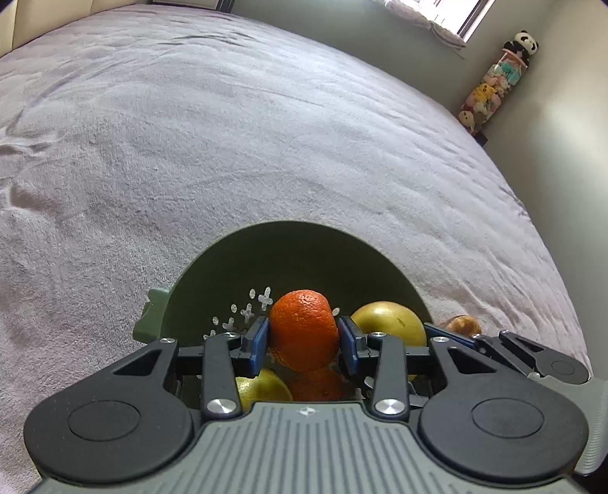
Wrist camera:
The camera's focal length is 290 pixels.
1. What depth does the camera see the point at [321, 319] at? Answer in m.
0.136 metres
2. What depth does the camera see the point at [275, 24] at? Answer in m.
1.637 metres
3. What depth does the camera see the point at [278, 189] at? Answer in m.
0.362 metres
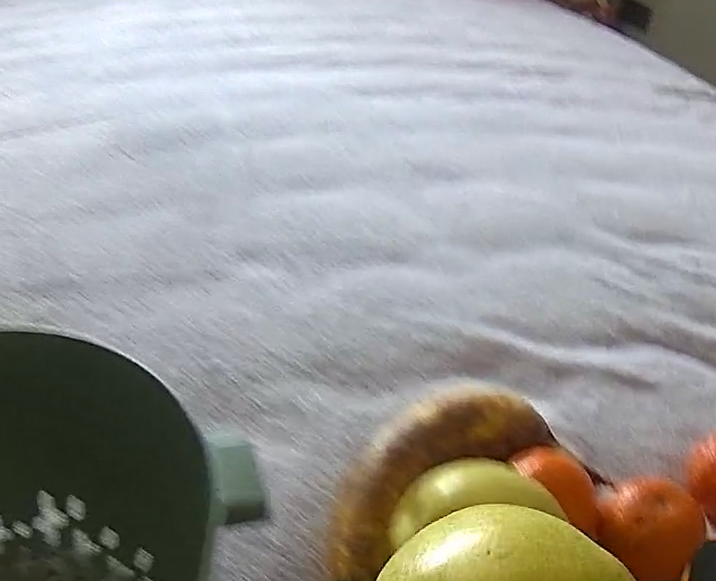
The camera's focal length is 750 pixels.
4. What depth does the camera see the point at [19, 13] at? Answer in m.
1.148 metres
5. What depth does the camera see the point at [435, 27] at? Answer in m.
1.139 metres
6. What depth does the camera see the point at [646, 469] at? Answer in m.
0.344 metres
